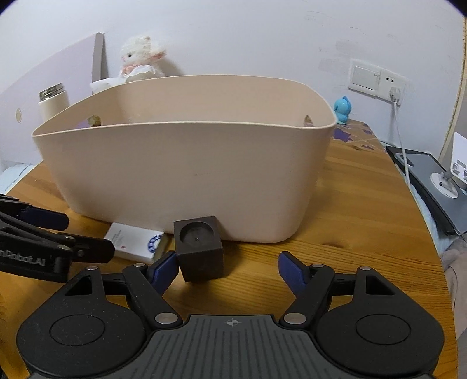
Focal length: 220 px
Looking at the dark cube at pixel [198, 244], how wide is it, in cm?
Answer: 2.8 centimetres
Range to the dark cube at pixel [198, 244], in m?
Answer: 0.131 metres
